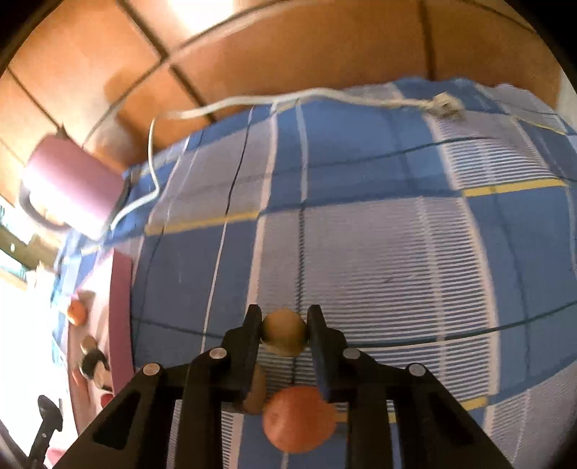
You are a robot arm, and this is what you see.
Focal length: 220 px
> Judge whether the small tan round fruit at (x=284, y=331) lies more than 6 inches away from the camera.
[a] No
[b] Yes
a
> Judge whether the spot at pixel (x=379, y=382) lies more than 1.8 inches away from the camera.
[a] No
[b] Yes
b
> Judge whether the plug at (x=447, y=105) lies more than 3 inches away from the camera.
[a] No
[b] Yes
b
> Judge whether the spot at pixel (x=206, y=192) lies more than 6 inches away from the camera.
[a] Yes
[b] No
a
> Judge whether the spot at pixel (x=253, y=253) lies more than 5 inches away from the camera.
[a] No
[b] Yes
b
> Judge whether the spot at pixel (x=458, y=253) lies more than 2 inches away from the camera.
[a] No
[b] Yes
b
